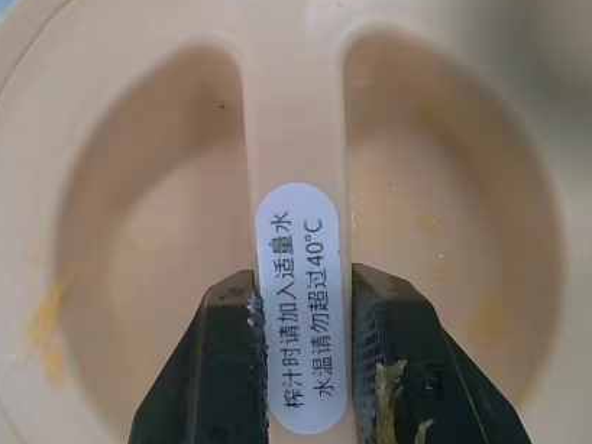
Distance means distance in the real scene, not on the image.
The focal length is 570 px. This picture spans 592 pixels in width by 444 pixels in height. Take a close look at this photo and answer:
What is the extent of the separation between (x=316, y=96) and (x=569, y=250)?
0.175 feet

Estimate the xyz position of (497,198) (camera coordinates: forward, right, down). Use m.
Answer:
(0.114, 0.038, -0.004)

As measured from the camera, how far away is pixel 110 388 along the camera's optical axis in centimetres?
11.2

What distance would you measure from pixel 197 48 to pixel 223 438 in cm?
6.9

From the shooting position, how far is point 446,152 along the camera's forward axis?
0.117 metres

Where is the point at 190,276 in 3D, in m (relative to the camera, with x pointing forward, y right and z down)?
(0.120, -0.023, 0.012)

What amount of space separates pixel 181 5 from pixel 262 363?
6.6 cm

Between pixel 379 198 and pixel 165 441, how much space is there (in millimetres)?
73

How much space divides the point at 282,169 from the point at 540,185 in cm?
4.8

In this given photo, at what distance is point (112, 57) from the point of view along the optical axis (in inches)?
4.02

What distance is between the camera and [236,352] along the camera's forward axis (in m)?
0.073

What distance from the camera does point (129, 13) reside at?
10.2 centimetres

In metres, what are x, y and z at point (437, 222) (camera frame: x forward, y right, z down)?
(0.119, 0.028, 0.000)

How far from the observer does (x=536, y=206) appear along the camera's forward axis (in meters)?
0.108

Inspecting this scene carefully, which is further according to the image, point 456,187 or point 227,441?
point 456,187

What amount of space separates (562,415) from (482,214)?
0.040m

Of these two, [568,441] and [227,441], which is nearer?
[227,441]

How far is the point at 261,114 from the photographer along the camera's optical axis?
9.7cm

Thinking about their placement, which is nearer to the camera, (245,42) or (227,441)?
(227,441)

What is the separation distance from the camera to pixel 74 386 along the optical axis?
10.7 cm

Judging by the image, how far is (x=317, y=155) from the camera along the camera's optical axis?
9.6cm
